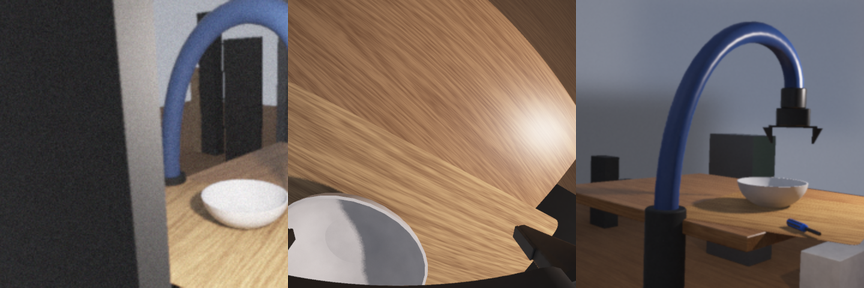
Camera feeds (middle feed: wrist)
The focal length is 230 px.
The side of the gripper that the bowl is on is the left.
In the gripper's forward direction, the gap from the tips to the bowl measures 149 mm.
